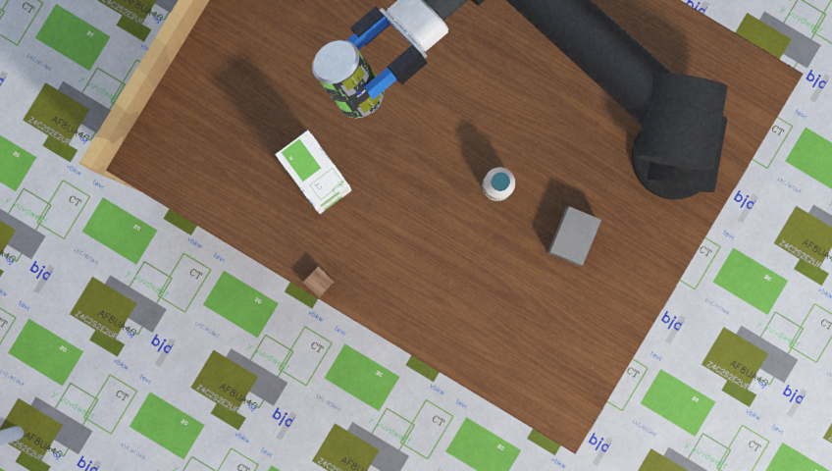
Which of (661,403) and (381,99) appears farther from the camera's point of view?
(661,403)

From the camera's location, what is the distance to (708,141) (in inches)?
111.25

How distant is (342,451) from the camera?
4.155 metres

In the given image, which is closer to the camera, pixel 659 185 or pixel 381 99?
pixel 381 99

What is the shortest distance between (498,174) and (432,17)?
1.177 feet

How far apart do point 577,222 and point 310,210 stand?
440 millimetres

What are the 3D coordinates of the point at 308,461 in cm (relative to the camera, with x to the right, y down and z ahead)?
(-21.7, 45.6, 415.4)

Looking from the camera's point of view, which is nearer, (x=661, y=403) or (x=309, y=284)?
(x=309, y=284)

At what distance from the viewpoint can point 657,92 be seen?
2837 mm

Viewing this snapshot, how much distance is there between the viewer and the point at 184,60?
339.7 centimetres

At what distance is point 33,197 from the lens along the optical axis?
4169 millimetres

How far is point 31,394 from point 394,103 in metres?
1.190

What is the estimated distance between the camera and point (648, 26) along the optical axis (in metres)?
3.403

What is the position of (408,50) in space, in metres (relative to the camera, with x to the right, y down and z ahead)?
(-0.011, -0.271, 3.011)

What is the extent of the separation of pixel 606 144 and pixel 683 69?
17.8 centimetres

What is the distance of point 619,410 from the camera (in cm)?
416.0

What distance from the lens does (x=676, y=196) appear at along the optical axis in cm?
335.9

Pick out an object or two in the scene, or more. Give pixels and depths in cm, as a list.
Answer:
- block [574, 236]: 332.1 cm
- bottle [498, 183]: 327.6 cm
